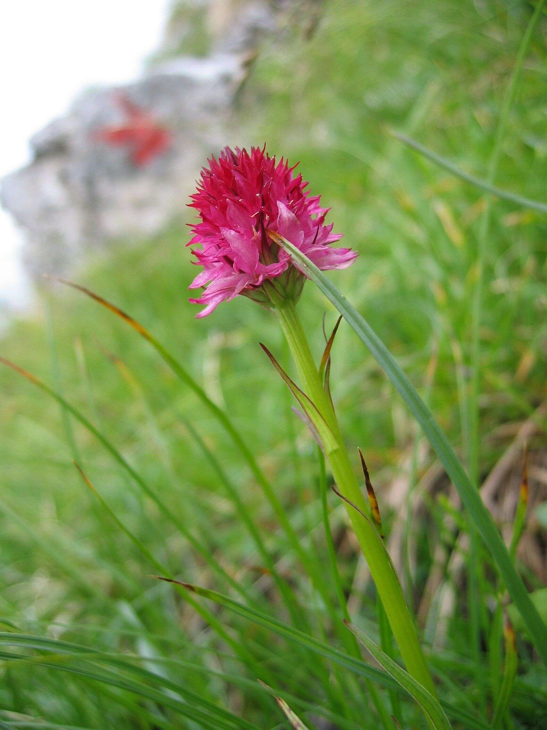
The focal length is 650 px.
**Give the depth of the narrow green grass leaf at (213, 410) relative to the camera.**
9.9 centimeters.

